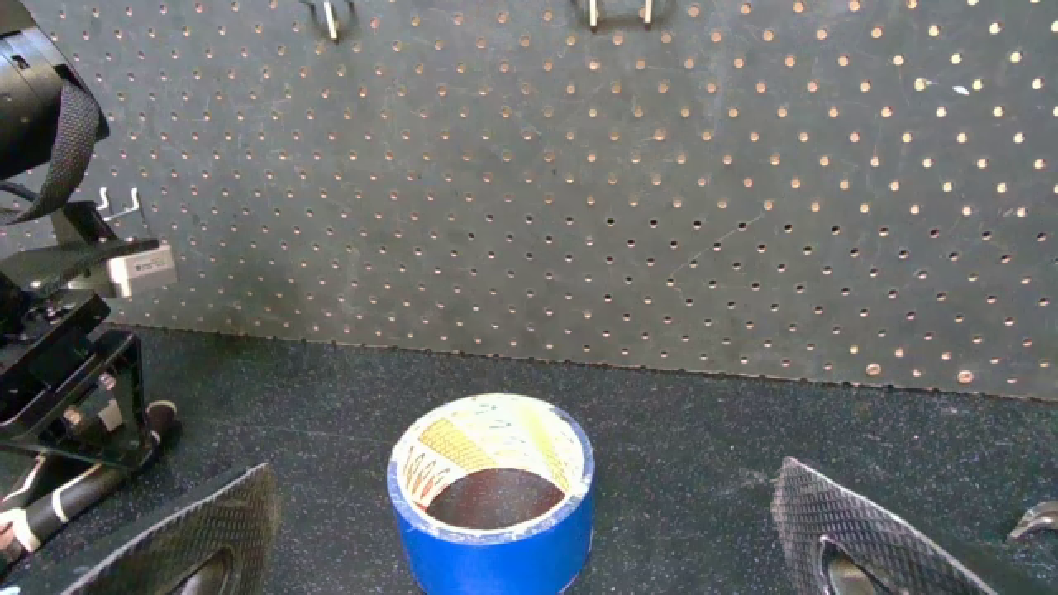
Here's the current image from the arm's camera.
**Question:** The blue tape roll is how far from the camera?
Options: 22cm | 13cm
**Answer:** 22cm

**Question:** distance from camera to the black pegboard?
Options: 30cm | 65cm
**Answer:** 30cm

